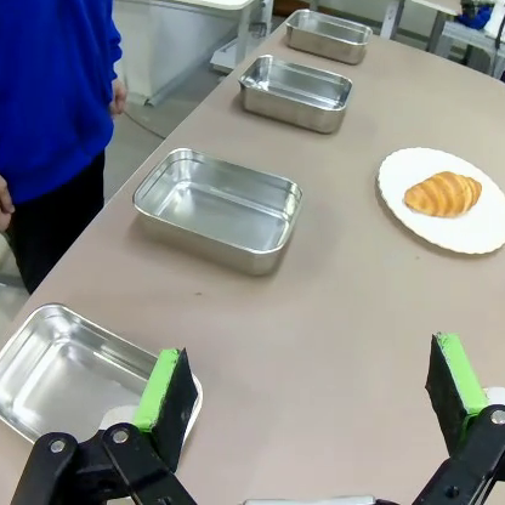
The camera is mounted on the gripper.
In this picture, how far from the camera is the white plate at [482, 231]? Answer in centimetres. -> 59.6 centimetres, roughly.
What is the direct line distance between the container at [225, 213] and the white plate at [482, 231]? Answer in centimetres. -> It's about 36.9 centimetres.
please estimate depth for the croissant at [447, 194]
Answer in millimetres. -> Approximately 599 millimetres.
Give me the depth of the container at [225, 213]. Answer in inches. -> 22.2 inches from the camera.
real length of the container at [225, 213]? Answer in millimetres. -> I'd say 192 millimetres.
